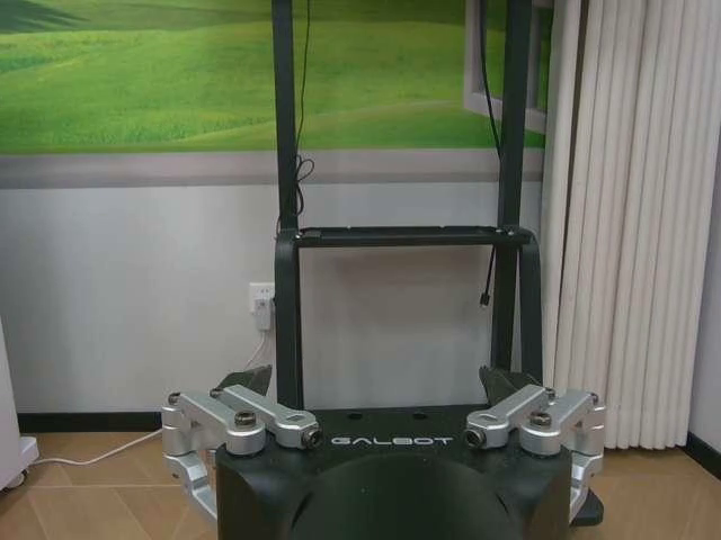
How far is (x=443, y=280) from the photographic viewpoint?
1178mm

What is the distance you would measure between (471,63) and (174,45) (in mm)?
721

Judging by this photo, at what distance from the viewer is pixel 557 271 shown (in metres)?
1.04

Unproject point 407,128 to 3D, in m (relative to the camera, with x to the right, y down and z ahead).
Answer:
(0.129, -0.362, 1.099)

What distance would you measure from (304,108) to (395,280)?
1.625 feet

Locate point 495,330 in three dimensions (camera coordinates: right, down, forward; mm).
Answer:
(349, 142, 1102)

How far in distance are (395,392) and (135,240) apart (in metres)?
0.81

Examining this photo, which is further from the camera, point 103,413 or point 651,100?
point 103,413

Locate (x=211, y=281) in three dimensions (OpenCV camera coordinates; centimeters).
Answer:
(-38.4, 2.2, 117.1)

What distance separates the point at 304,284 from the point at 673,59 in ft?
3.23

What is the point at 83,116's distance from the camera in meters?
1.08

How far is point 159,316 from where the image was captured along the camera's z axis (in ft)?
3.90

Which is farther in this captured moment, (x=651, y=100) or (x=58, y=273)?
(x=58, y=273)

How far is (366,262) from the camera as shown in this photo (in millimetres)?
1165

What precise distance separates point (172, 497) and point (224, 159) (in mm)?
809

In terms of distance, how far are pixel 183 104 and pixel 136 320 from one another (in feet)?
1.91

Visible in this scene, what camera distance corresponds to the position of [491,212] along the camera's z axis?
114.7cm

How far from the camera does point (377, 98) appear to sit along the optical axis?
1.08 meters

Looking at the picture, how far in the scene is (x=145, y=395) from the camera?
123.6 cm

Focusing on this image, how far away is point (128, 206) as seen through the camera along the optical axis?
3.700ft
